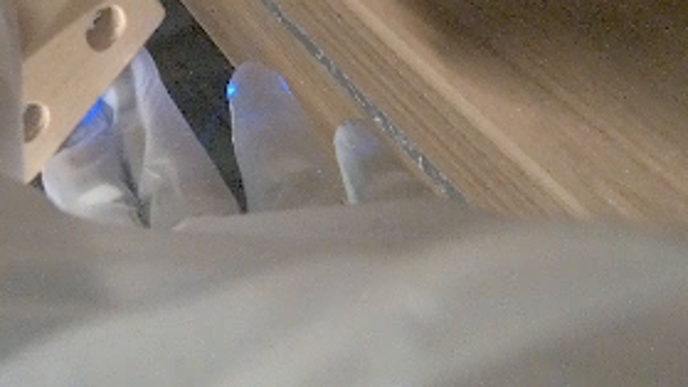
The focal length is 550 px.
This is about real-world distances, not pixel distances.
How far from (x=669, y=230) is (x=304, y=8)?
0.663ft

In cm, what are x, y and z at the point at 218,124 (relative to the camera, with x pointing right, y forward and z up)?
(-15.2, 64.2, 7.6)

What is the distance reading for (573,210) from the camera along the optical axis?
22.0cm

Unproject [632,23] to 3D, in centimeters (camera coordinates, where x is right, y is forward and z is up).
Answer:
(6.1, 14.7, 3.6)

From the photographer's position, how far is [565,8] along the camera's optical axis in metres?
0.160

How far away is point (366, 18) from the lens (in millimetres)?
260

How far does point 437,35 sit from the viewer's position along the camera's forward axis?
0.219 m

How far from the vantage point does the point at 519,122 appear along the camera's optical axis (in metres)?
0.213

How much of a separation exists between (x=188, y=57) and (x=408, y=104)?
484 millimetres

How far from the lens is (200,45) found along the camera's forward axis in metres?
0.698

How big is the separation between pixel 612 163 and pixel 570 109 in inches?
0.72

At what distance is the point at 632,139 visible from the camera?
0.172 metres

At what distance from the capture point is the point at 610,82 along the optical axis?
0.542 feet

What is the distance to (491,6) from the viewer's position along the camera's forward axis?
18.2 cm

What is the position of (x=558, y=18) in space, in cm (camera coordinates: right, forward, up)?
(5.2, 16.4, 4.2)
